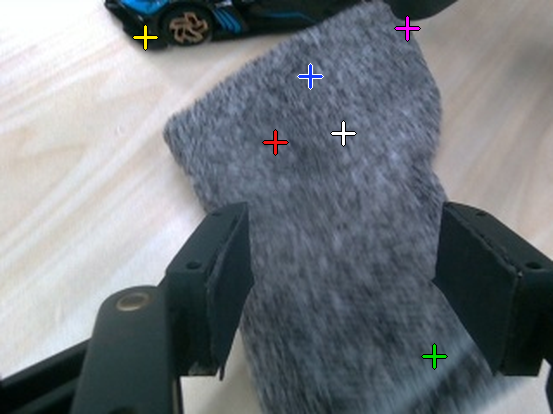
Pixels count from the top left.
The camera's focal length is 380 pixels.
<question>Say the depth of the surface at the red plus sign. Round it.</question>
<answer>The surface at the red plus sign sits 0.15 metres from the camera.</answer>
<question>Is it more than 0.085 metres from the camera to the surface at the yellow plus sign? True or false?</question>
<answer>True.</answer>
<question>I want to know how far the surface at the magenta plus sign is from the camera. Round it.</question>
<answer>The z-distance from the camera to the surface at the magenta plus sign is 0.18 metres.</answer>
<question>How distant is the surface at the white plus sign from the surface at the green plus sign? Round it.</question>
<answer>Straight-line distance, the surface at the green plus sign to the surface at the white plus sign: 0.09 metres.</answer>
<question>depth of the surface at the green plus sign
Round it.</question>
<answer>The range from the camera to the surface at the green plus sign is 0.10 metres.</answer>
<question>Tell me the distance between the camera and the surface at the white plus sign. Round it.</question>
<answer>The range from the camera to the surface at the white plus sign is 0.15 metres.</answer>
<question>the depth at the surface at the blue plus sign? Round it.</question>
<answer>The distance between the camera and the surface at the blue plus sign comes out to 0.16 metres.</answer>
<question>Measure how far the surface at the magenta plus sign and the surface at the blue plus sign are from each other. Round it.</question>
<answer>The segment joining the surface at the magenta plus sign and the surface at the blue plus sign has a length of 0.06 metres.</answer>
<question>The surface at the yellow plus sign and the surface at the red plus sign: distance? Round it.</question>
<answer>Between the surface at the yellow plus sign and the surface at the red plus sign, the distance is 0.08 metres.</answer>
